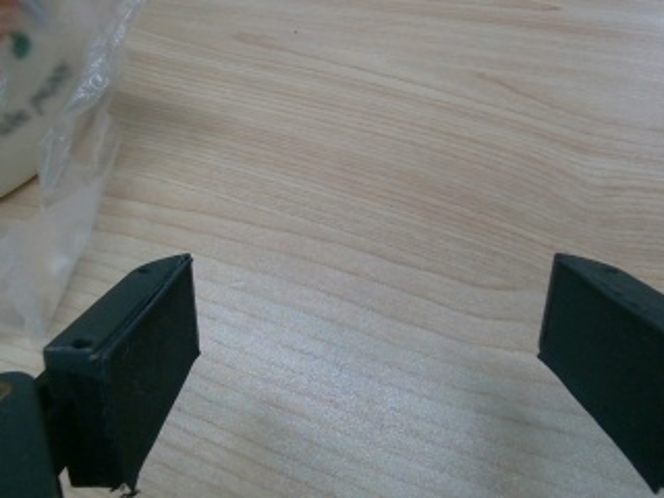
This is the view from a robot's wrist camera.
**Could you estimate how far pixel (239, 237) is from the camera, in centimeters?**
15.7 cm

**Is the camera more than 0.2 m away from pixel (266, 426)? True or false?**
false

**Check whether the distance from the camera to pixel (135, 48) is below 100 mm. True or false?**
false

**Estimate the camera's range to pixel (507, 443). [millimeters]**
117 mm

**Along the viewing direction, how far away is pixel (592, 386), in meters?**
0.083 m

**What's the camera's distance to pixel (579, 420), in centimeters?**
11.8 cm

